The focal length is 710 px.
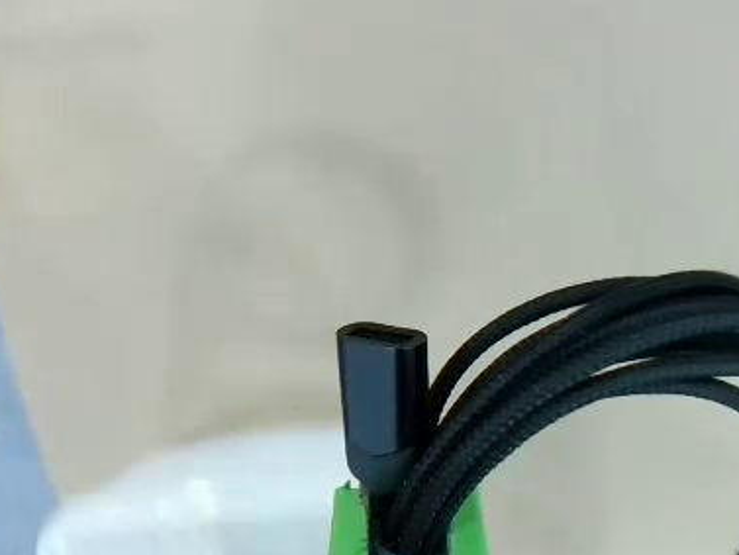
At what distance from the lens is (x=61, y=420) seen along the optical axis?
44.0 cm

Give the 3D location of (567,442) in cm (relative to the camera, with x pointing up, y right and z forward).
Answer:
(-9.7, 11.7, 40.2)

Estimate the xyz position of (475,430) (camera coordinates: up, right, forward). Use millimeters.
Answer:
(-27, 19, 125)

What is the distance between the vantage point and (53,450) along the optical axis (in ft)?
1.469

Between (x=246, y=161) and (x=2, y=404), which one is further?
(x=2, y=404)

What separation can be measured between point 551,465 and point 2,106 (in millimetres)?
398

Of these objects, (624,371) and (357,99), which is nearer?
(624,371)

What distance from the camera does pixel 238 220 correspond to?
0.389 m

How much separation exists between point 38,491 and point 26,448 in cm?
12.1

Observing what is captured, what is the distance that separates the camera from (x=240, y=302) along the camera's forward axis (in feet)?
1.319

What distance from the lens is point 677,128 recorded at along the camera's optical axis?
1.139 feet

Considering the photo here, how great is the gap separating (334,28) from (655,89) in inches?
6.67

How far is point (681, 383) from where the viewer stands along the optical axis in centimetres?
12.6

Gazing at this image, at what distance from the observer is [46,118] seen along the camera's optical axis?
1.263 feet

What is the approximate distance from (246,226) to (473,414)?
0.283 m

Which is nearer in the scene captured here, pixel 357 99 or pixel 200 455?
pixel 357 99

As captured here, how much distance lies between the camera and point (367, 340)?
127mm
